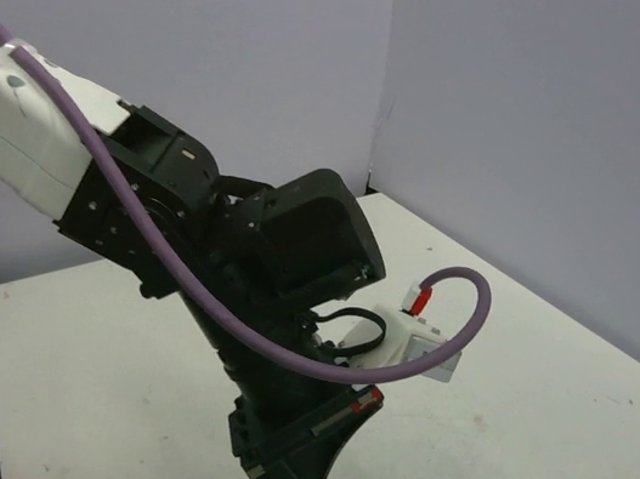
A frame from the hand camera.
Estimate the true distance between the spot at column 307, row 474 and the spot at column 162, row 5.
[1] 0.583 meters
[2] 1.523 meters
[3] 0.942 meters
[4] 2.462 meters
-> 1
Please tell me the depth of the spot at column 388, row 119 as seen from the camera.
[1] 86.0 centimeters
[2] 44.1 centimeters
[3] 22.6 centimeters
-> 1
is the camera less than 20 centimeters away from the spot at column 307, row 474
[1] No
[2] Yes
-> 1
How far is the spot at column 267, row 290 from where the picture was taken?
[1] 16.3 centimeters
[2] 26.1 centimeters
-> 2
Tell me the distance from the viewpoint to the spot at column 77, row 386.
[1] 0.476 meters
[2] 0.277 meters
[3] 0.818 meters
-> 1
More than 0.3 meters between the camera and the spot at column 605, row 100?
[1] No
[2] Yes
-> 2
